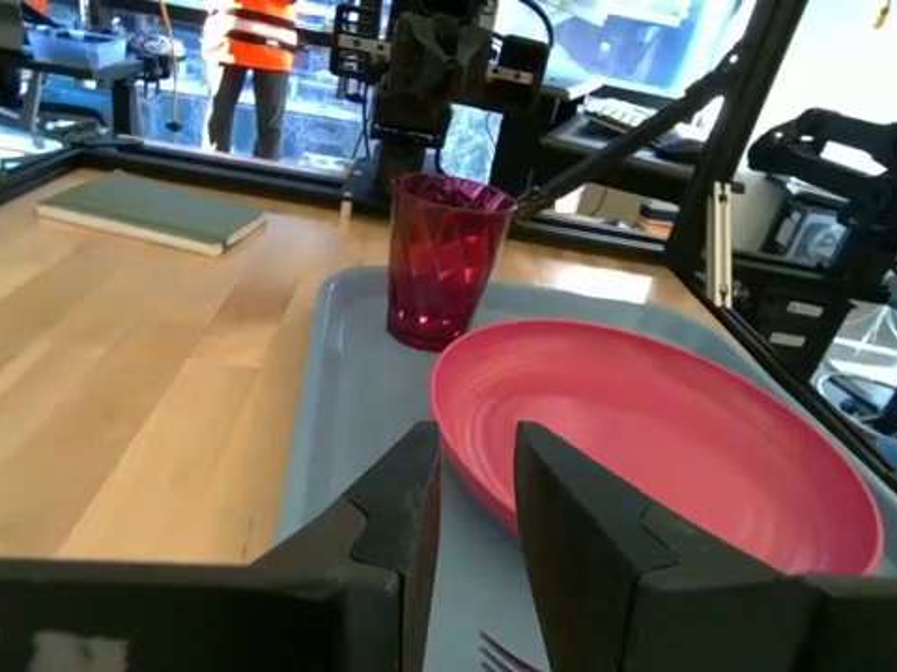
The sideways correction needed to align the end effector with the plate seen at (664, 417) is one hundred sixty-seven millimetres right.
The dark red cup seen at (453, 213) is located three hundred ten millimetres from the end effector's fingertips.
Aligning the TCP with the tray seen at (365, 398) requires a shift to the left.
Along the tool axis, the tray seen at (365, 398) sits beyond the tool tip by two hundred seventy millimetres.
